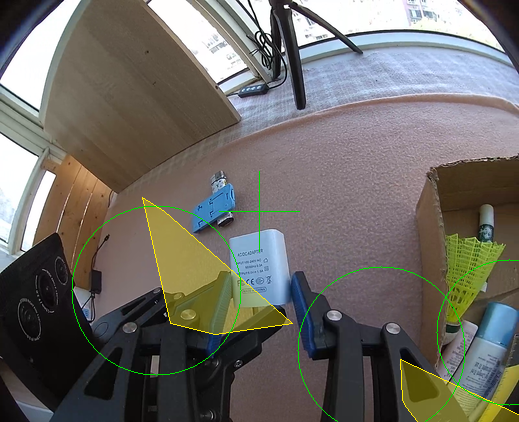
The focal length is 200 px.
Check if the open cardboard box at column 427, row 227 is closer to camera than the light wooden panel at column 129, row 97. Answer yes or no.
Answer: yes
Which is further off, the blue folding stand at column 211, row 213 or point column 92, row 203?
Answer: point column 92, row 203
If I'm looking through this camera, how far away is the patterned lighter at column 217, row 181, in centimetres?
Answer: ~26.4 cm
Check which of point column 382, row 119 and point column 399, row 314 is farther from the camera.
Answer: point column 382, row 119
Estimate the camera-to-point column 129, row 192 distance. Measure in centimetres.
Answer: ~50.7 cm
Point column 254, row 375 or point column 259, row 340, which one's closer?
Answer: point column 259, row 340
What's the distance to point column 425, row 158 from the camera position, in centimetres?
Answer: ~13.9 cm
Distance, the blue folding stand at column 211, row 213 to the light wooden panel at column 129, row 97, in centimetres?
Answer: ~29.8 cm
